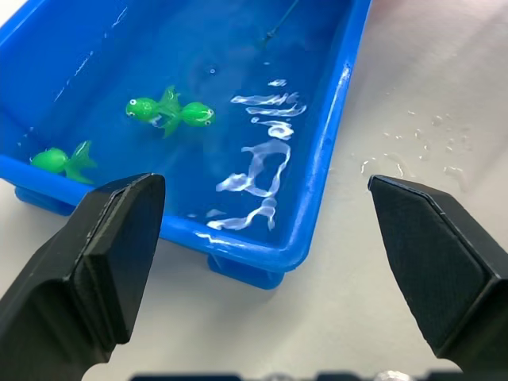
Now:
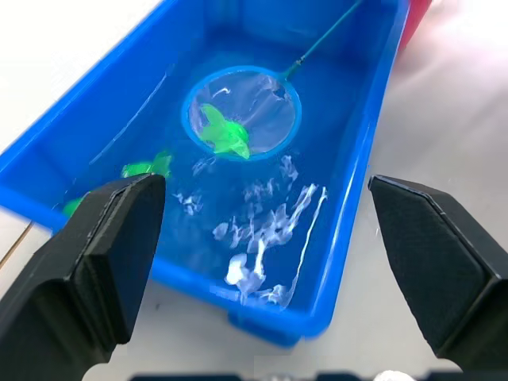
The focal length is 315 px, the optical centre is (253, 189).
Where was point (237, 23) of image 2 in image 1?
out of view
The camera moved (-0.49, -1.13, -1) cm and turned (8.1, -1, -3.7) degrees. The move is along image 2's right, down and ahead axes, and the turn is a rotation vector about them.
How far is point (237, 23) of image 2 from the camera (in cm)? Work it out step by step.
Same point in image 1: out of view, so can't triangulate
Depth: about 29.3 cm
